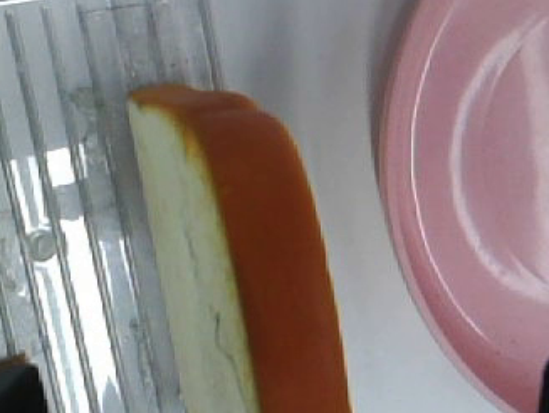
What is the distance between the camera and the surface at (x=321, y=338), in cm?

approximately 15.7 cm

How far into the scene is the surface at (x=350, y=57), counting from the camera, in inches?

approximately 11.2 in

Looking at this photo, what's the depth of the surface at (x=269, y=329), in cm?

approximately 15.3 cm

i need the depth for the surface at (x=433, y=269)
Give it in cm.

approximately 28.7 cm

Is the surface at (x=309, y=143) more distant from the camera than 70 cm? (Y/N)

N

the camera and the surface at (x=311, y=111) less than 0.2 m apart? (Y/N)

N

